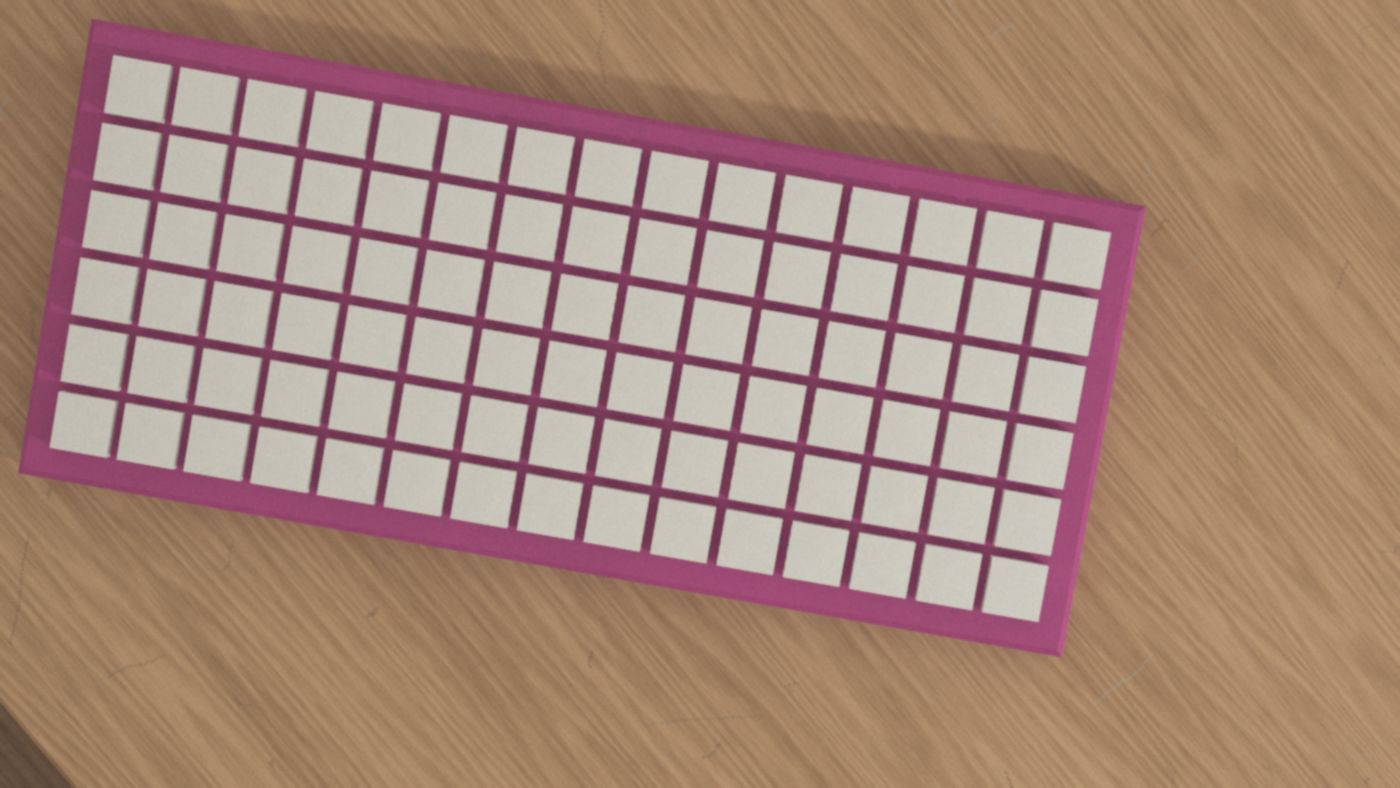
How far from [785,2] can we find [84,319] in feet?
0.716

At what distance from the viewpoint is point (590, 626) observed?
1.676ft

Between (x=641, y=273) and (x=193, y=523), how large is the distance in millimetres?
150

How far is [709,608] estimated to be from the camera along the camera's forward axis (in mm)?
511

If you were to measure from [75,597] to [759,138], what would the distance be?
239 mm

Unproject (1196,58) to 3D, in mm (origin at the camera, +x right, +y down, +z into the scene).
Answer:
(143, -96, 504)

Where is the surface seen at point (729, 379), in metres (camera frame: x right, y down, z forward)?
(0.008, -0.004, 0.491)

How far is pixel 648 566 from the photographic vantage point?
1.628 feet

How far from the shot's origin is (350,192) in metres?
0.489

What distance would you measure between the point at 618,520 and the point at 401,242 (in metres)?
0.099

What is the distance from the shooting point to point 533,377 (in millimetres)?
494

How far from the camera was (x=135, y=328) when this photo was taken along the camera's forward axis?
493 millimetres

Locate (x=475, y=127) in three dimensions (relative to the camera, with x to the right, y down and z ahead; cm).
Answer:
(-6.2, -7.4, 48.8)

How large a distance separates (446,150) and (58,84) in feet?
0.384

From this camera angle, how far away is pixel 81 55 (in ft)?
1.654

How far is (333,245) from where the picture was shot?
0.489m

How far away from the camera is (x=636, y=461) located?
1.614ft

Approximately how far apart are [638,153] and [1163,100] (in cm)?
15.2
